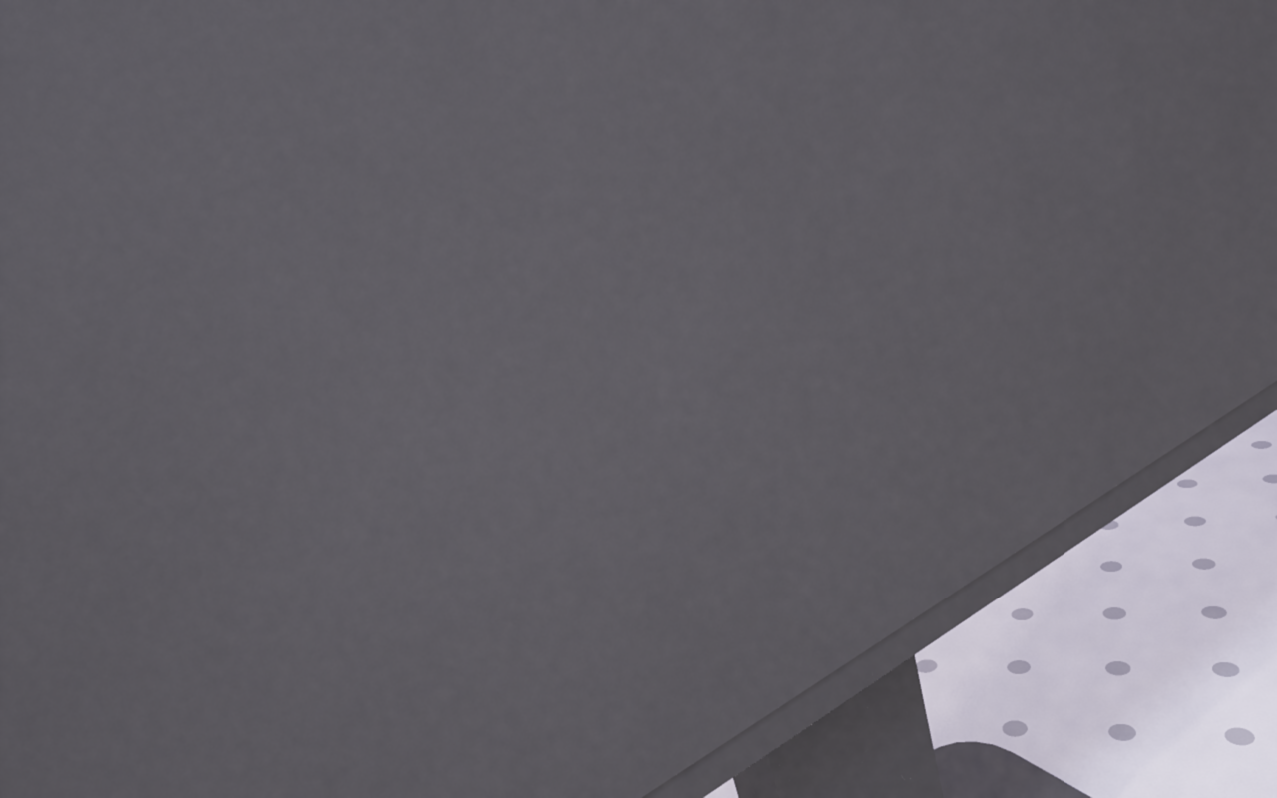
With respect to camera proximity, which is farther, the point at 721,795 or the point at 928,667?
the point at 928,667

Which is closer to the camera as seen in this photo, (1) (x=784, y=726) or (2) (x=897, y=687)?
(1) (x=784, y=726)

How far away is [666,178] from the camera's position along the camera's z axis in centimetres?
21.8

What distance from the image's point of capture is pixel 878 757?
297 millimetres

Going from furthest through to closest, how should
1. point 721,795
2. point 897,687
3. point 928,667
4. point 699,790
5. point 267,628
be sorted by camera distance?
point 928,667 → point 721,795 → point 897,687 → point 699,790 → point 267,628

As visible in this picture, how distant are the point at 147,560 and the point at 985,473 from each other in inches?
8.28

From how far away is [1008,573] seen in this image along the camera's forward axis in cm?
29.8

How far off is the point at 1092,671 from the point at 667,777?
293mm

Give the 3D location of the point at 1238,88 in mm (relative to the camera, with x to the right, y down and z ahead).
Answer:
(183, -95, 313)

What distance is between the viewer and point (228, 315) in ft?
0.588

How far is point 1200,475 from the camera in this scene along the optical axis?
0.587 metres

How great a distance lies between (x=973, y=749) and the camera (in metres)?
0.422

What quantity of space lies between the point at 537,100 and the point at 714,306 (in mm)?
60

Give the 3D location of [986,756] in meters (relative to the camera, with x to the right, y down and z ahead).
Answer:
(0.141, 0.145, 0.416)

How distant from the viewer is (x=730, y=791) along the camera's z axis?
1.477 ft

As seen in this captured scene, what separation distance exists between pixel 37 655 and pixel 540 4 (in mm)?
147

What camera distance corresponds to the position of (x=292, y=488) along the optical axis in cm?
19.0

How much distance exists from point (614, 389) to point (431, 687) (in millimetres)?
72

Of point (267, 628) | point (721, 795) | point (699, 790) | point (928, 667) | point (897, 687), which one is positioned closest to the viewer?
point (267, 628)

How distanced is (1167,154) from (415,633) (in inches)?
9.90

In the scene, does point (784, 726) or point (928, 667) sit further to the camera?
point (928, 667)

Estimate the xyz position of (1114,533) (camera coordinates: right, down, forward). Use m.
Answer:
(0.258, 0.073, 0.556)

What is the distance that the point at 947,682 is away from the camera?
1.572ft
